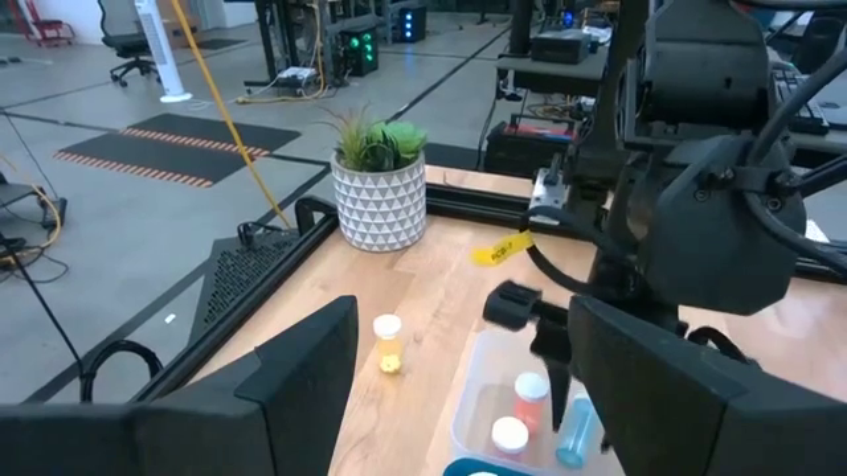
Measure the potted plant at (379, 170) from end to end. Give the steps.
Physical span ~ 17.6 cm
Opposite edges: (377, 122), (383, 251)
Apparent span = sqrt((383 - 377)**2 + (251 - 122)**2) = 129 px
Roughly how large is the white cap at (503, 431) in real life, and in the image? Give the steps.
Physical span ~ 2.6 cm
Opposite edges: (492, 426), (525, 443)
Apparent span = sqrt((525 - 492)**2 + (443 - 426)**2) = 37 px
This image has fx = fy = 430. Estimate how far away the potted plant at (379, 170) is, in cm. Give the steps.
Distance = focal length * physical span / apparent span = 430 * 17.6 / 129 = 58.7 cm
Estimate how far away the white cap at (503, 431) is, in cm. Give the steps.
Distance = focal length * physical span / apparent span = 430 * 2.6 / 37 = 30.2 cm
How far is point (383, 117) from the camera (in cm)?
367.0
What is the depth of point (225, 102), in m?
3.984
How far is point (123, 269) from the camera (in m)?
1.968
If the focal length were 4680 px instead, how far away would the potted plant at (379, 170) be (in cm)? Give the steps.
Distance = focal length * physical span / apparent span = 4680 * 17.6 / 129 = 638.5 cm
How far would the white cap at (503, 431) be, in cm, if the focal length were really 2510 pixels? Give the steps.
Distance = focal length * physical span / apparent span = 2510 * 2.6 / 37 = 176.4 cm
